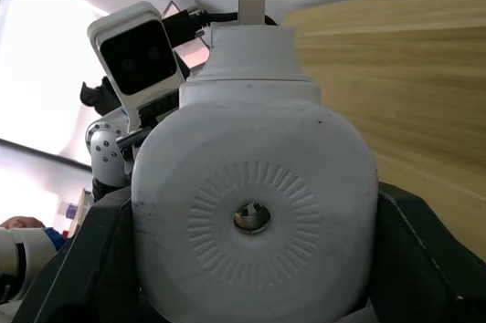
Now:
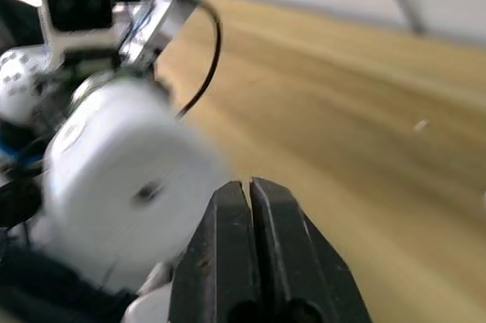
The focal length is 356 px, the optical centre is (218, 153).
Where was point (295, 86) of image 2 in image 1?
[408, 75]
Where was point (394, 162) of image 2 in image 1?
out of view
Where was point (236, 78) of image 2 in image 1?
[336, 88]
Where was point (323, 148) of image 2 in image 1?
[468, 138]
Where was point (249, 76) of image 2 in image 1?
[350, 80]
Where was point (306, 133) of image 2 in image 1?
[439, 126]
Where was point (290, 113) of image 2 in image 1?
[410, 108]
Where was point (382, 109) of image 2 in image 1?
out of view
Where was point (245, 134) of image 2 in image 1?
hidden
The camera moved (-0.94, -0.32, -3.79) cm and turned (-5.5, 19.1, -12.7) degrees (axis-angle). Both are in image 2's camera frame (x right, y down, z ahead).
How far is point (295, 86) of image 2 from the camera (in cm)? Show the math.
In image 1: (408, 75)
Lens distortion: small
Without the rotation = (408, 75) rotated by (5.5, -19.1, 12.7) degrees = (292, 77)
Shift in y = 77 − 86 = -9 px, too small to triangulate
Depth ≈ 45.3 cm
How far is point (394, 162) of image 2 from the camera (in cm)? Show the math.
In image 1: out of view, so can't triangulate
Depth ≈ 32.5 cm
